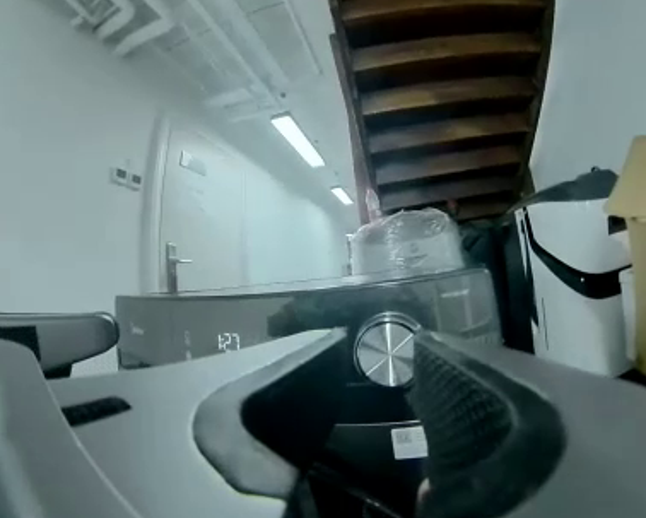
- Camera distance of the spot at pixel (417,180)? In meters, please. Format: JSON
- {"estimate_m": 1.82}
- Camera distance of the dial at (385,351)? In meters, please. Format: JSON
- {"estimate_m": 0.21}
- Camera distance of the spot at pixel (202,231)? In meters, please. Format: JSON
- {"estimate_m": 2.01}
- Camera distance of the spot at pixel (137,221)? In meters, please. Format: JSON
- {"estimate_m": 1.46}
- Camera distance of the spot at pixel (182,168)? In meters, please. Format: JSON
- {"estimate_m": 1.80}
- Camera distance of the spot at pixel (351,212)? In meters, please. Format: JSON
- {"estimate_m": 5.28}
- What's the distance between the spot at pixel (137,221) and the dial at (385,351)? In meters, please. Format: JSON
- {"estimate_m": 1.74}
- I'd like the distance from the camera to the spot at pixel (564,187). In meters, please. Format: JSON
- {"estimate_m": 0.73}
